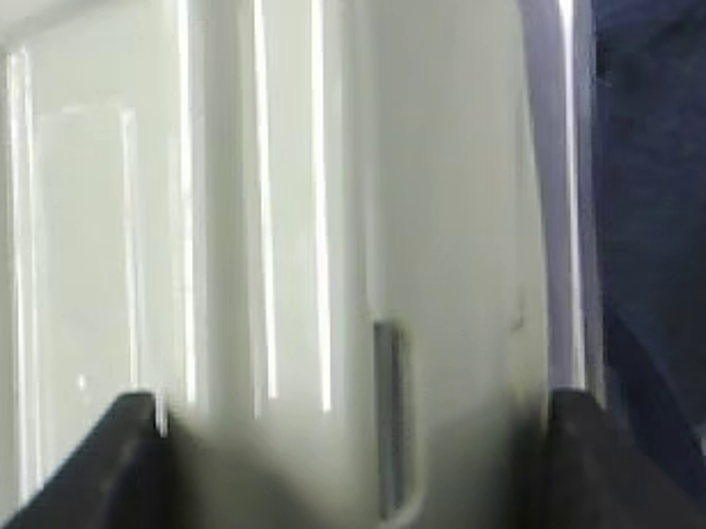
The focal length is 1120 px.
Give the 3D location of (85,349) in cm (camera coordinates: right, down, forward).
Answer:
(-3.2, 1.0, 13.6)

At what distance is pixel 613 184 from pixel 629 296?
3.5 cm

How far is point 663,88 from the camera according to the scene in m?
0.229

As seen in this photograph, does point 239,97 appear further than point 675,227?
No

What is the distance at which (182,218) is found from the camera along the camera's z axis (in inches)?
4.17

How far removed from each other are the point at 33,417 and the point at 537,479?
0.076 m

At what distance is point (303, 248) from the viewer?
0.318ft

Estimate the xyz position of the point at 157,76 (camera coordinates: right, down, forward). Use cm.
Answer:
(-2.0, -1.9, 11.5)

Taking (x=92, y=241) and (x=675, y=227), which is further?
(x=675, y=227)

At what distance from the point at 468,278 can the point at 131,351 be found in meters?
0.042

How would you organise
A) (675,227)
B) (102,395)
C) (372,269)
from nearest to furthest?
1. (372,269)
2. (102,395)
3. (675,227)

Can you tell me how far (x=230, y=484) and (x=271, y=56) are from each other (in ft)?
0.128

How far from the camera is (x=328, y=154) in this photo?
0.095 m

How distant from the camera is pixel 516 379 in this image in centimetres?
10.5

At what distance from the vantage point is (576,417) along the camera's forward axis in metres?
0.108

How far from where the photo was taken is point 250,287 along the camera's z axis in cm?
10.2

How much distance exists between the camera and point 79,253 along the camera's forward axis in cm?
13.7

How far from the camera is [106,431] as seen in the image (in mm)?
105

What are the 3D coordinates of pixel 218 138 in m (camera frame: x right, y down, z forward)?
(-0.012, -0.012, 0.103)

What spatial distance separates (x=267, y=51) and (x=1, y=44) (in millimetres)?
73

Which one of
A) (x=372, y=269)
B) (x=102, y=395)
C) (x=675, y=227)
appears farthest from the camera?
(x=675, y=227)

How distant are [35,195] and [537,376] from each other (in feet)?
0.249

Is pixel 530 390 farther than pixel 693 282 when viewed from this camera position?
No
